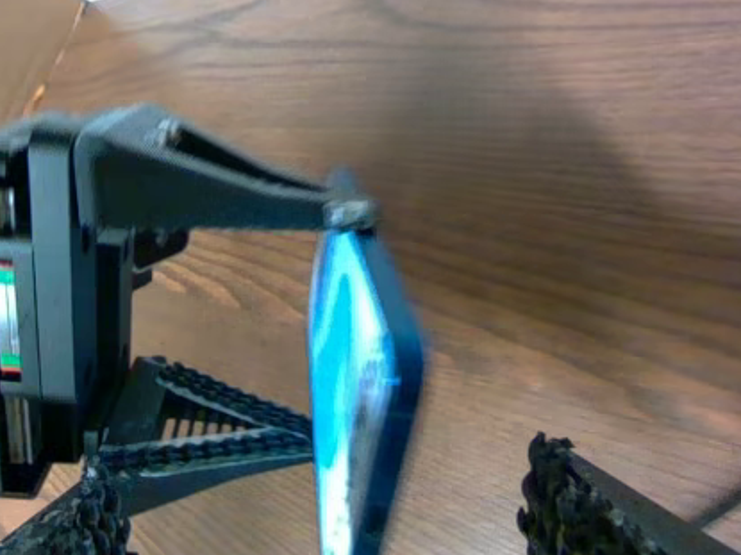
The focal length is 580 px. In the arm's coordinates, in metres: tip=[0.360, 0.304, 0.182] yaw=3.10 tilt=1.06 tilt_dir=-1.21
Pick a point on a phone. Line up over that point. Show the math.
Phone: pixel (366, 348)
Going straight down, the gripper lands at: (373, 533)
Error right in the image ≈ 0.006 m
Error up in the image ≈ 0.033 m
Image right, in the arm's axes = (cos(yaw), sin(yaw)) = (cos(3.10), sin(3.10)) = (-0.999, 0.042)
Image up, in the arm's axes = (-sin(yaw), cos(yaw)) = (-0.042, -0.999)
Move = error right * image right + error up * image up = 0.006 * (-0.999, 0.042) + 0.033 * (-0.042, -0.999) = (-0.007, -0.033) m
New position = tip + move = (0.360, 0.304) + (-0.007, -0.033) = (0.353, 0.271) m
Length of the move = sqrt((-0.007)^2 + (-0.033)^2) = 0.034 m
Lined up before the move (within 0.02 m)? 0.034 >= 0.02, so no
